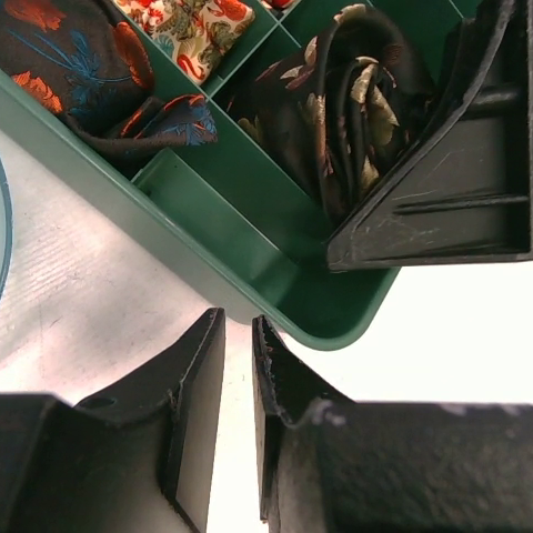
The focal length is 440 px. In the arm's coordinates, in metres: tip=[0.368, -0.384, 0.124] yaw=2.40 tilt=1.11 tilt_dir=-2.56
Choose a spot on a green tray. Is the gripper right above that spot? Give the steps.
Green tray: pixel (221, 197)
Going straight down, the gripper lands at: (160, 329)
Gap right in the picture ≈ 0.032 m
Gap up in the picture ≈ 0.079 m
Picture right, in the arm's axes = (cos(yaw), sin(yaw)) = (cos(2.40), sin(2.40)) = (-0.737, 0.675)
Picture up, in the arm's axes = (-sin(yaw), cos(yaw)) = (-0.675, -0.737)
Move = gap right × picture right + gap up × picture up = 0.032 × (-0.737, 0.675) + 0.079 × (-0.675, -0.737) = (-0.077, -0.037) m
New position = tip + move = (0.368, -0.384) + (-0.077, -0.037) = (0.291, -0.421) m
Distance to move = √((-0.077)² + (-0.037)²) = 0.085 m
Lined up (within 0.02 m)? 0.085 ≥ 0.02, so no
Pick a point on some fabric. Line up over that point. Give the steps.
Fabric: pixel (337, 110)
Going straight down, the gripper lands at: (160, 329)
Gap right in the picture ≈ 0.044 m
Gap up in the picture ≈ 0.089 m
Picture right, in the arm's axes = (cos(yaw), sin(yaw)) = (cos(2.40), sin(2.40)) = (-0.737, 0.675)
Picture up, in the arm's axes = (-sin(yaw), cos(yaw)) = (-0.675, -0.737)
Move = gap right × picture right + gap up × picture up = 0.044 × (-0.737, 0.675) + 0.089 × (-0.675, -0.737) = (-0.093, -0.036) m
New position = tip + move = (0.368, -0.384) + (-0.093, -0.036) = (0.275, -0.420) m
Distance to move = √((-0.093)² + (-0.036)²) = 0.100 m
Lined up before moving (within 0.02 m)? 0.100 ≥ 0.02, so no
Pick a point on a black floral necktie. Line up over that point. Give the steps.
Black floral necktie: pixel (72, 52)
Going straight down, the gripper lands at: (160, 329)
Gap right in the picture ≈ -0.058 m
Gap up in the picture ≈ 0.107 m
Picture right, in the arm's axes = (cos(yaw), sin(yaw)) = (cos(2.40), sin(2.40)) = (-0.737, 0.675)
Picture up, in the arm's axes = (-sin(yaw), cos(yaw)) = (-0.675, -0.737)
Move = gap right × picture right + gap up × picture up = -0.058 × (-0.737, 0.675) + 0.107 × (-0.675, -0.737) = (-0.029, -0.118) m
New position = tip + move = (0.368, -0.384) + (-0.029, -0.118) = (0.339, -0.502) m
Distance to move = √((-0.029)² + (-0.118)²) = 0.122 m
Lined up before moving (within 0.02 m)? 0.122 ≥ 0.02, so no
